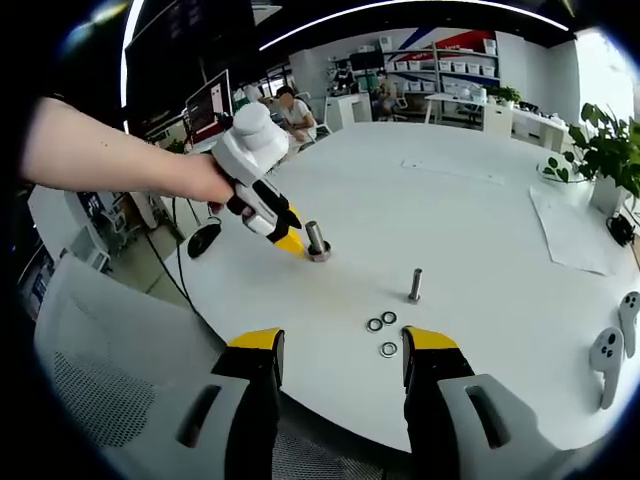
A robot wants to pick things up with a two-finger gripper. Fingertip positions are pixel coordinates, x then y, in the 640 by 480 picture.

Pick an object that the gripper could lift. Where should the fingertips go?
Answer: [[303, 244], [328, 235]]

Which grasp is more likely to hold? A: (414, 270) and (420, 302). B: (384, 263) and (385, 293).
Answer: A

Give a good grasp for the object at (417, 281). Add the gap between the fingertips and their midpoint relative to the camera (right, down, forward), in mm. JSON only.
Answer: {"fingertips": [[405, 274], [426, 299]], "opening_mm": 46, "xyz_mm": [96, 58, 240]}

